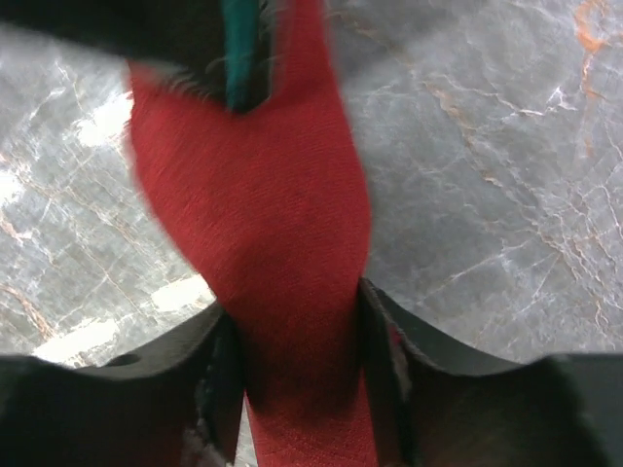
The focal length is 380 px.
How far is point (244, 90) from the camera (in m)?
0.098
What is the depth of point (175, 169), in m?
0.112
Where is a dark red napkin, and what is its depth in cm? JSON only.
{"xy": [258, 195], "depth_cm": 11.0}
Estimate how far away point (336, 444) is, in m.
0.128
